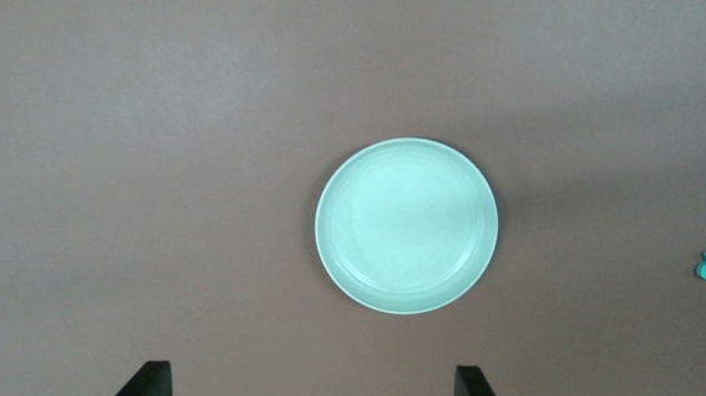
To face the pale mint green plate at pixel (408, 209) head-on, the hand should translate 8 centimeters right and 3 centimeters up.
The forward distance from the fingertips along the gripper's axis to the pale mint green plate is 38 centimeters.
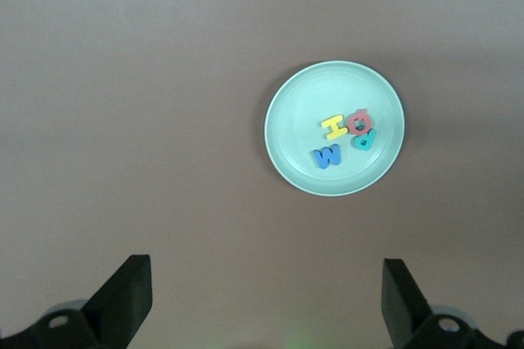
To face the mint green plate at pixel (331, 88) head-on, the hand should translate 7 centimeters right and 8 centimeters up.
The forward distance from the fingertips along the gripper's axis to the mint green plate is 41 centimeters.
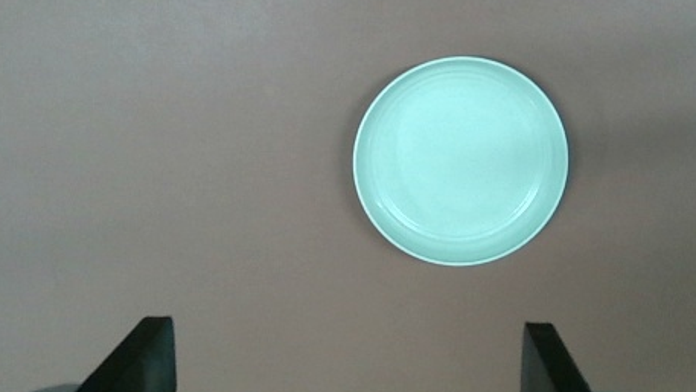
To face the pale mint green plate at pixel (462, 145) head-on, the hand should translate 8 centimeters right and 1 centimeter up.
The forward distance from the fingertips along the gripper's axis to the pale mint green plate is 41 centimeters.
